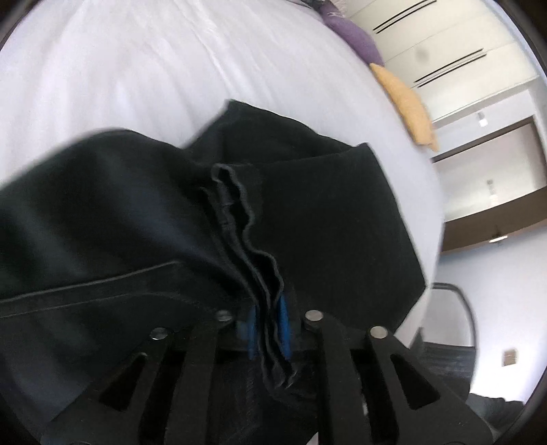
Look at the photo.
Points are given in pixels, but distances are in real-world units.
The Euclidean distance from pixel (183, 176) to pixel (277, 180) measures 79mm.
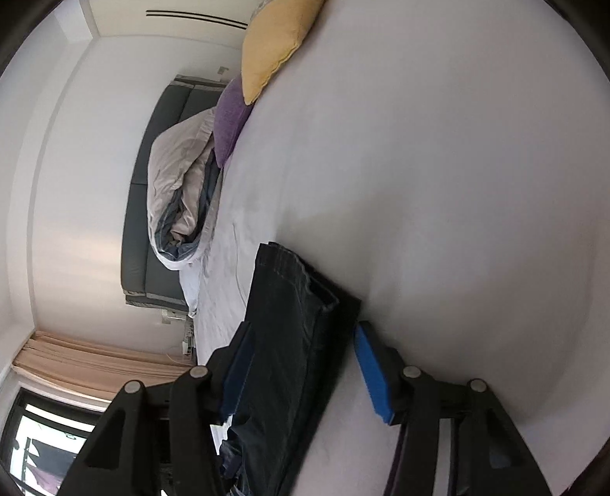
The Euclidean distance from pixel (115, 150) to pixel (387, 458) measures 2765mm.
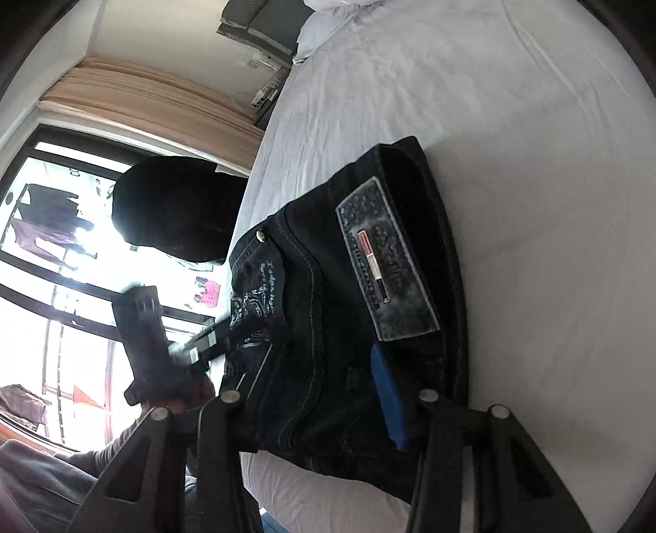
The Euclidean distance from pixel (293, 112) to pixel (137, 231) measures 1039mm.
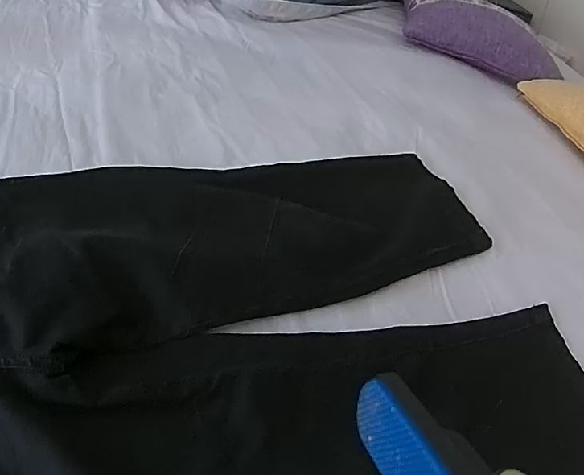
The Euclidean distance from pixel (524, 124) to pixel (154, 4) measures 801mm.
